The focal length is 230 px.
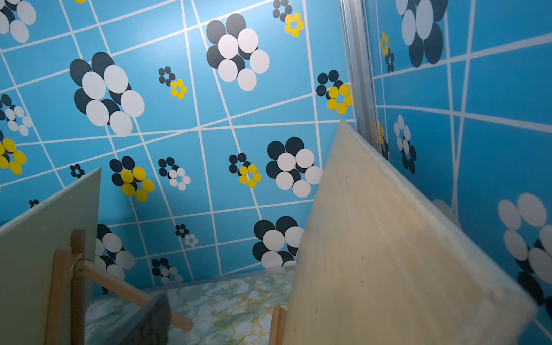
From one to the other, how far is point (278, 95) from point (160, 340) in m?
0.45

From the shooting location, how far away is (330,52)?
1.468 feet

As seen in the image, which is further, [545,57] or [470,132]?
[470,132]

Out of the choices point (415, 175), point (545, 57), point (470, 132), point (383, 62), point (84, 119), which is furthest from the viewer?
point (84, 119)

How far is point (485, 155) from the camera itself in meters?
0.19

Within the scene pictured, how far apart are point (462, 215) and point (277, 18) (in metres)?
0.42

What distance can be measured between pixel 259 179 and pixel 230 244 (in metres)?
0.18

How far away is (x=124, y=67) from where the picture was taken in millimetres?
497

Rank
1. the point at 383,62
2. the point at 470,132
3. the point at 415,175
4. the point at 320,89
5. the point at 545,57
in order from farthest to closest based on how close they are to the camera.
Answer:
the point at 320,89
the point at 383,62
the point at 415,175
the point at 470,132
the point at 545,57

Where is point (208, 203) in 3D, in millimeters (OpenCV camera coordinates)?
(-160, 70, 565)

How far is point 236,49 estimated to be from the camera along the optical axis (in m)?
0.46

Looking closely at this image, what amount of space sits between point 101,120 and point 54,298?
0.35 m

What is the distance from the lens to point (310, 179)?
0.52 metres

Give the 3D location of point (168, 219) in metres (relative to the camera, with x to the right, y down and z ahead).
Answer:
(-0.269, 0.111, 0.588)

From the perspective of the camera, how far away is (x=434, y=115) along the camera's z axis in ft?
0.83

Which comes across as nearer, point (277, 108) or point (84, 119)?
point (277, 108)

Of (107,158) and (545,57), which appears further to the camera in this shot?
(107,158)

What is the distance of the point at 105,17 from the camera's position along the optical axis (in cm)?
47.4

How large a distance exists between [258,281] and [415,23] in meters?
0.53

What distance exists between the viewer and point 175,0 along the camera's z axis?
45.3cm

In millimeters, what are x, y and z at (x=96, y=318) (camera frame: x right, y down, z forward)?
(-436, 331, 571)

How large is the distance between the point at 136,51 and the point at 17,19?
254mm

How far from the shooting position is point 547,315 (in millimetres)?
158
